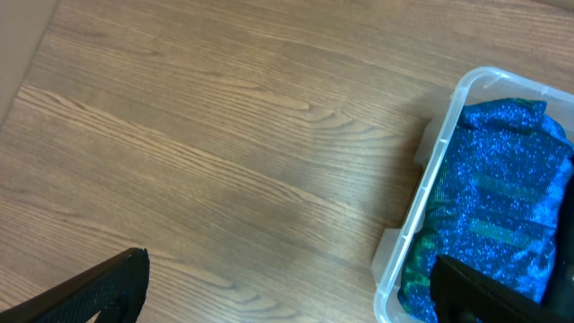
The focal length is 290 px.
Query: I need the actual distance from point (122, 277) to point (278, 268), not the on-screen one. Use centimetres. Leave out the unit.
Result: 35.7
Query: Who's closer to the camera, point (223, 186) or point (122, 277)?
Result: point (122, 277)
Query: Depth estimate for point (392, 68), please. Use centimetres. Leave out the unit.
Result: 43.2
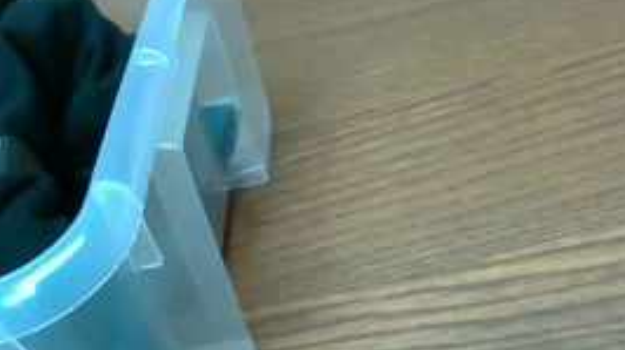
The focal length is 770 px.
Query: I need the actual distance from point (567, 69) to point (90, 73), not the on-screen one. Use centimetres. Leave out the unit.
Result: 21.9
Query: Who's closer to the camera, point (616, 17) or point (41, 5)?
Result: point (41, 5)
Query: Depth estimate for point (90, 73), please. Use centimetres. Leave out the unit.
Result: 27.5
